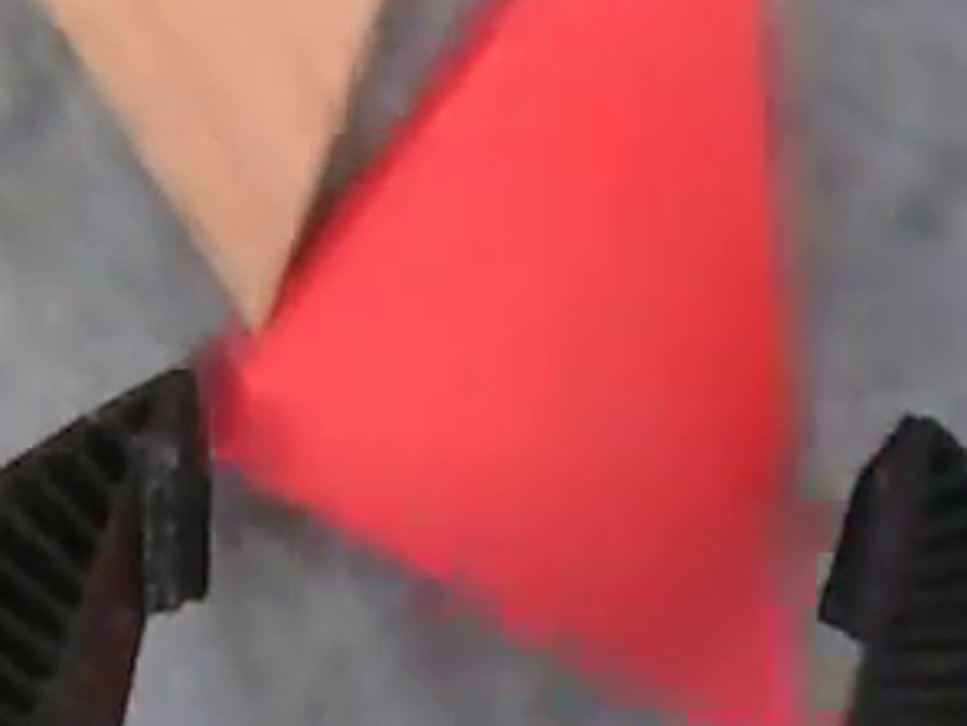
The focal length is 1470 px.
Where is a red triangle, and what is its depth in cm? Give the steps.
Pixel: (589, 253)
Edges: (267, 321), (784, 270)
Span in the image = sqrt((784 - 267)**2 + (321 - 270)**2) = 520 px
Real span ~ 4.3 cm
Depth = focal length * real span / span in the image = 1470 * 4.3 / 520 = 12.2 cm
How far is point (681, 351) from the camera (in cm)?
12.3
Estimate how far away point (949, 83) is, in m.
0.121
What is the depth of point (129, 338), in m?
0.129
